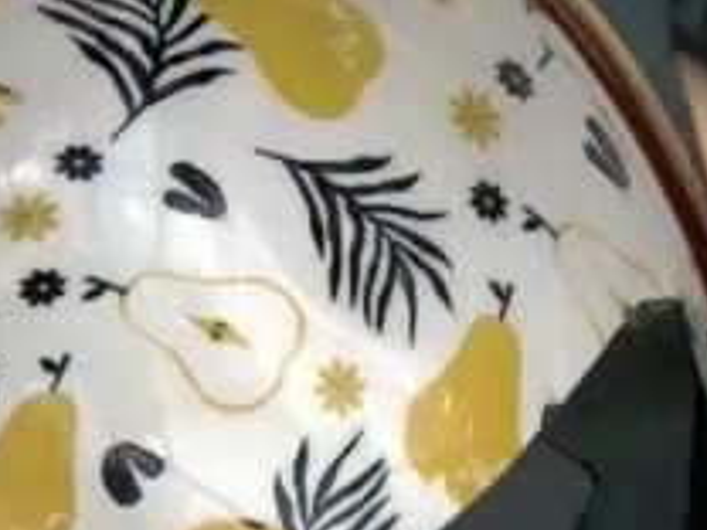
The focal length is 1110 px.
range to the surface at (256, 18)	14.4cm
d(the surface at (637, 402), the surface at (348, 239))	7.7cm
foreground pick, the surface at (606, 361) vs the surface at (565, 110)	the surface at (606, 361)
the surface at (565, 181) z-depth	12.3cm
